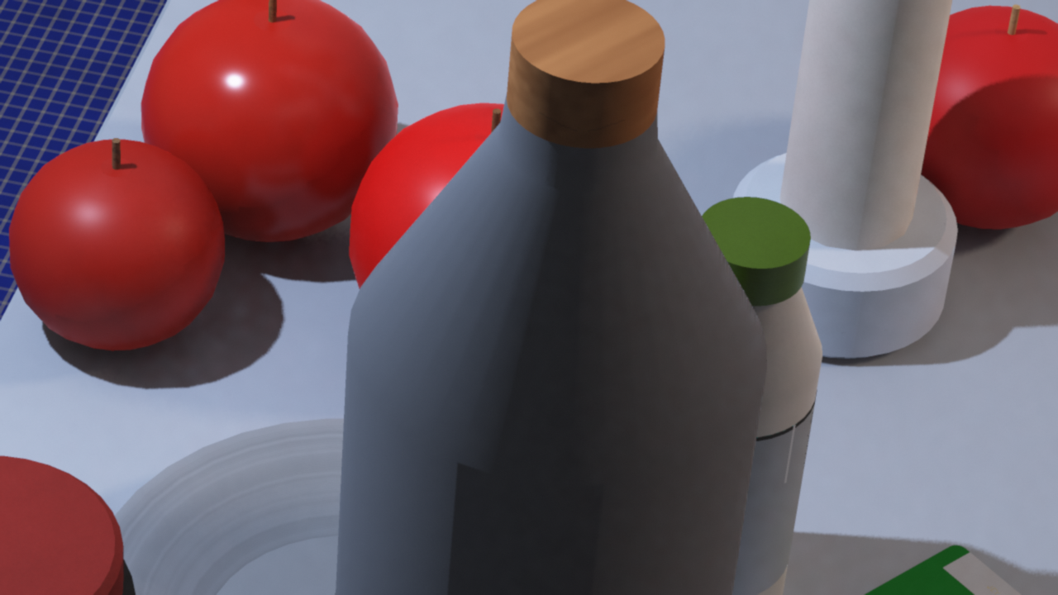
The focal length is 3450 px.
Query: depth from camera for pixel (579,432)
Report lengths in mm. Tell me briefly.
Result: Pixel (579,432) lies at roughly 686 millimeters from the camera.
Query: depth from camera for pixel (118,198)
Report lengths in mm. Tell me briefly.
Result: Pixel (118,198) lies at roughly 1021 millimeters from the camera.
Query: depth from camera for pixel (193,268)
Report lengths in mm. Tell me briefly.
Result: Pixel (193,268) lies at roughly 1030 millimeters from the camera.
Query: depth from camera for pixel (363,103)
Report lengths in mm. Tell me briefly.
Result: Pixel (363,103) lies at roughly 1066 millimeters from the camera.
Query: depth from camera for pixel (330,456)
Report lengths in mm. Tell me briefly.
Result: Pixel (330,456) lies at roughly 1006 millimeters from the camera.
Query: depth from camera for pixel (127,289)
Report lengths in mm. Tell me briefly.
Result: Pixel (127,289) lies at roughly 1021 millimeters from the camera.
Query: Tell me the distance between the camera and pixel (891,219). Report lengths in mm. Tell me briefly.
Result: The depth at pixel (891,219) is 1061 millimeters.
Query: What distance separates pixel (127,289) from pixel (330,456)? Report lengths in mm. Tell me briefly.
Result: As the crow flies, pixel (127,289) to pixel (330,456) is 79 millimeters.
